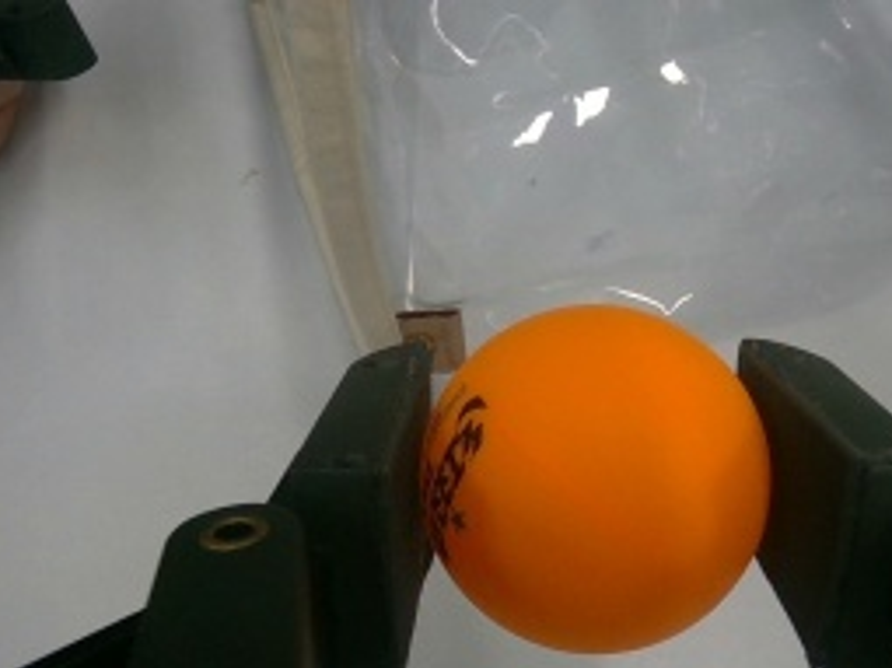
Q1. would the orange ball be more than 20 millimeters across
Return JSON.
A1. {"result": true}

